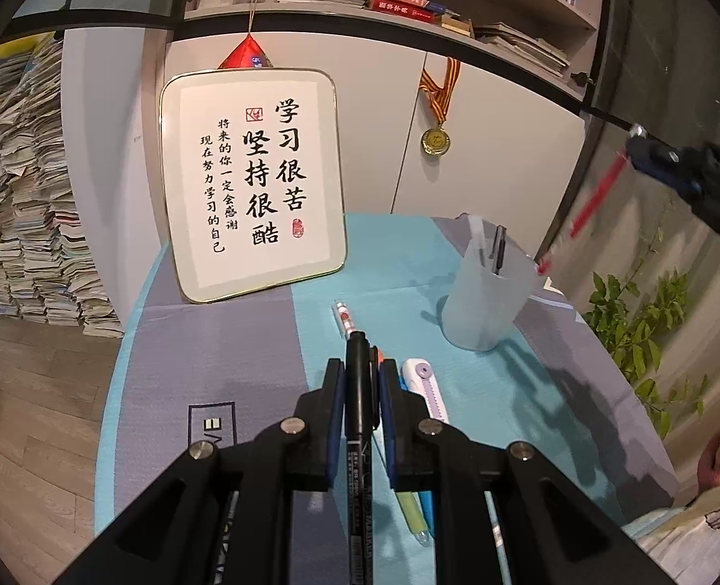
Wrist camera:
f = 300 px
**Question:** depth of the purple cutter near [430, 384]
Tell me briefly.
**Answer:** Approximately 238 millimeters.

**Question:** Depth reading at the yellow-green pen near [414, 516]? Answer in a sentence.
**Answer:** The depth is 157 millimeters.

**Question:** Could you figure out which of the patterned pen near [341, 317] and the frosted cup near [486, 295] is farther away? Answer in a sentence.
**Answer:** That would be the patterned pen.

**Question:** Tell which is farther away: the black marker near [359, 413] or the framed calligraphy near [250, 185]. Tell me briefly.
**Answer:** Looks like the framed calligraphy.

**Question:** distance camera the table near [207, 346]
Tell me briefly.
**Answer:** Looks like 244 millimeters.

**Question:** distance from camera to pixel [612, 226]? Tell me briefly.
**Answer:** Somewhere near 624 millimeters.

